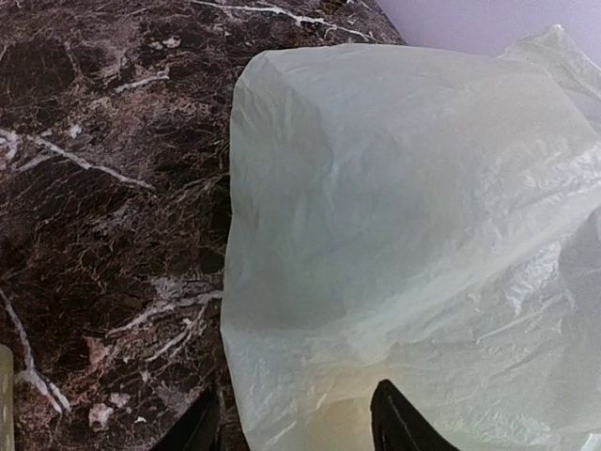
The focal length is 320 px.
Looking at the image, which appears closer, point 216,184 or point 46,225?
point 46,225

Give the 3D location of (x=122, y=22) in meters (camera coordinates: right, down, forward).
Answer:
(-0.131, -0.158, 0.190)

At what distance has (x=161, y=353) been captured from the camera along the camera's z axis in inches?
6.17

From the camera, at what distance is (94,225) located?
6.05 inches

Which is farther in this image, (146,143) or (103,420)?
(146,143)

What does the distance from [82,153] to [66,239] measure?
0.169 feet

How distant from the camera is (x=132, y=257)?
0.162 meters

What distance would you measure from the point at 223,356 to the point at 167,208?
0.307 ft

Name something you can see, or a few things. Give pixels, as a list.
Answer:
- bag (413,216)

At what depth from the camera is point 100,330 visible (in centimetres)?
14.1

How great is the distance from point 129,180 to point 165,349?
0.322 feet

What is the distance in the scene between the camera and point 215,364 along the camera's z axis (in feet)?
0.565

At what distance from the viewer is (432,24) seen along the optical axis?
1.655 ft

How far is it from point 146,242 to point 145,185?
35mm

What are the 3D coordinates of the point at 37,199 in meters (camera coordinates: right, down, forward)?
(-0.139, -0.015, 0.137)

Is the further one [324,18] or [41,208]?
[324,18]

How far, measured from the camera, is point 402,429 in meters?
0.067

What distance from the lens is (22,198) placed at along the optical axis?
0.131 metres
